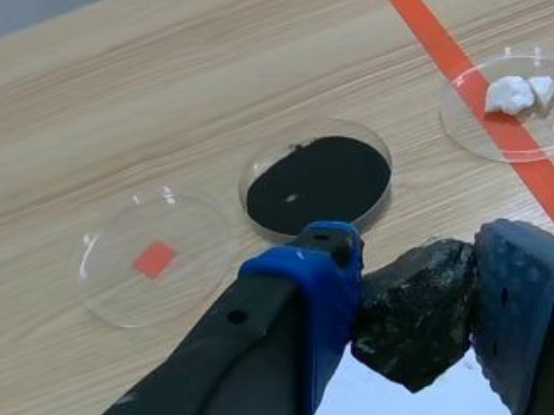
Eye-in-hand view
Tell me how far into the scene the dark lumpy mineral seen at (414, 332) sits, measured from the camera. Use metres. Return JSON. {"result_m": 0.137}
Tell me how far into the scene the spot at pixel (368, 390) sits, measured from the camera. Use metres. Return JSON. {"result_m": 0.301}
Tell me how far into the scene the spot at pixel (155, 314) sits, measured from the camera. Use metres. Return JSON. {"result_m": 0.364}
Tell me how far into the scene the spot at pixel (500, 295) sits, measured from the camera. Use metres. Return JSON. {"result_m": 0.127}
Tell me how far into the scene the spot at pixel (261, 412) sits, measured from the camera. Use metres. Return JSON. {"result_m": 0.103}
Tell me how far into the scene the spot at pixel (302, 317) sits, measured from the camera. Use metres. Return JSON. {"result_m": 0.118}
